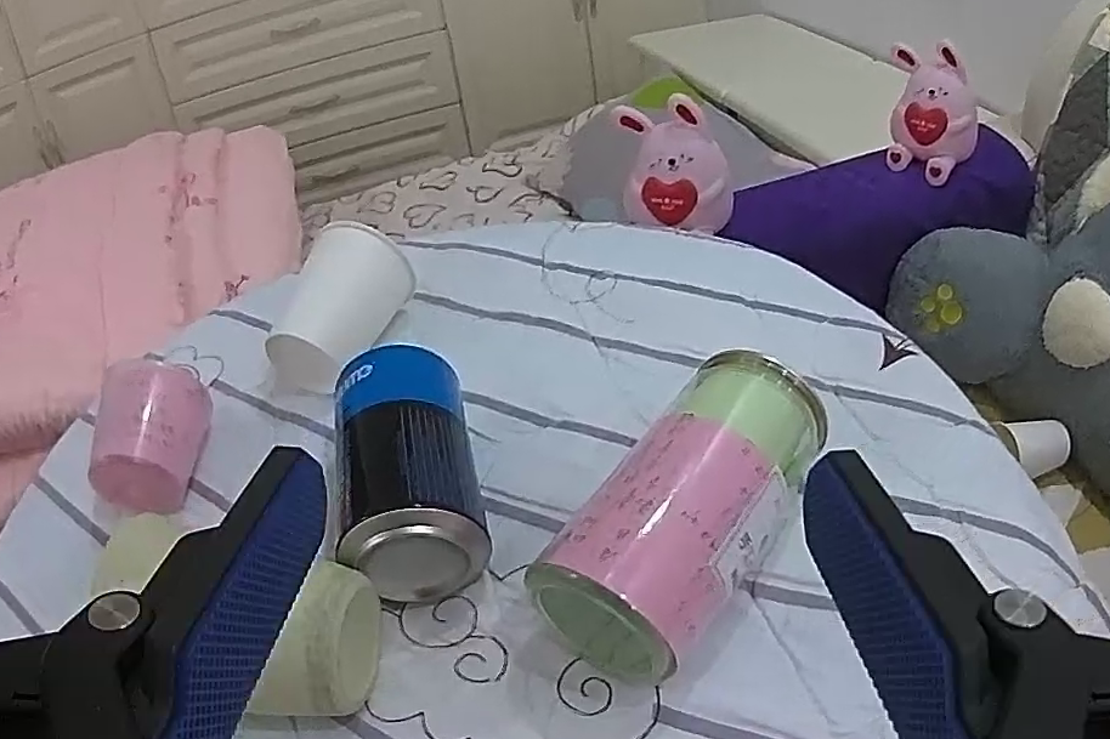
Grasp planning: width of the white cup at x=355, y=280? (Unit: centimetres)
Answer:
Around 5.8 centimetres, I'd say.
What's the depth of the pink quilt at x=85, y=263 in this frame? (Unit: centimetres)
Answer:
Roughly 98.3 centimetres from the viewpoint.
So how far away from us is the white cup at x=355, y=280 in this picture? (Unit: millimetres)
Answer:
Close to 427 millimetres.
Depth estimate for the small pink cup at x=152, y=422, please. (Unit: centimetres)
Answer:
34.5 centimetres, roughly.
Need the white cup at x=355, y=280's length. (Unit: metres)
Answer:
It's about 0.104 metres long.
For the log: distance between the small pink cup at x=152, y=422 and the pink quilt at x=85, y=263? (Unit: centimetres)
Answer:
82.2 centimetres or so.
